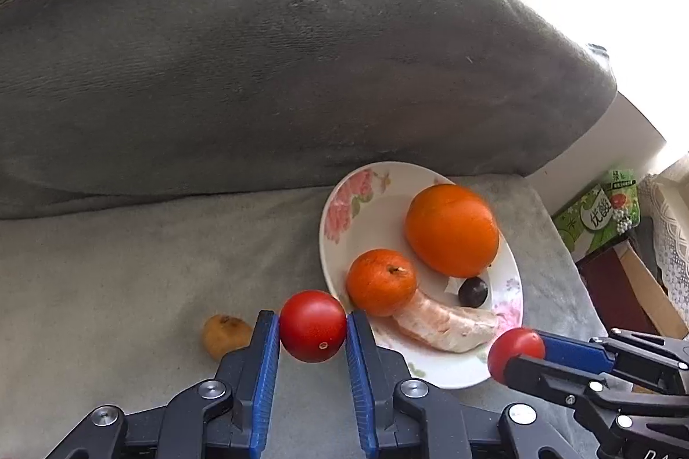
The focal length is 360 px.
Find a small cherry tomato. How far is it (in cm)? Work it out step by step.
Pixel: (311, 326)
Edges: (312, 290), (312, 362)
Size in the image = 362 - 290 = 72 px
Real size ≈ 2.5 cm
Distance from the camera = focal length · real size / size in the image = 360 · 2.5 / 72 = 12.5 cm
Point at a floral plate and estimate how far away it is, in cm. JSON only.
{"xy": [366, 208], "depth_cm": 26.4}
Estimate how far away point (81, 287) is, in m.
0.18
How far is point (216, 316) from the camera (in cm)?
18.5
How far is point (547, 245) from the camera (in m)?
0.35
